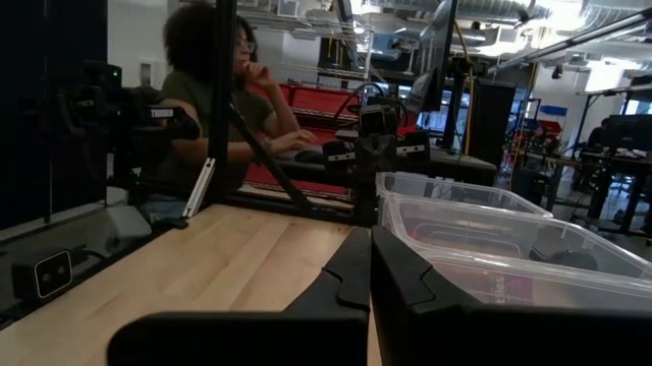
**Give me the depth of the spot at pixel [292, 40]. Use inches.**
192.7 inches

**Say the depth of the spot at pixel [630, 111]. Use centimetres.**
433.7 centimetres

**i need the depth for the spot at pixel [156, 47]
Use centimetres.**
400.0 centimetres

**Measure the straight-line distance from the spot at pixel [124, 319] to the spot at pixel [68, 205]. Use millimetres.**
2907 millimetres

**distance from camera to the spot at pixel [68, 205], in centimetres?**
260.8 centimetres

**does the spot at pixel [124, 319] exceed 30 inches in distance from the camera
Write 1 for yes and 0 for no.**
0

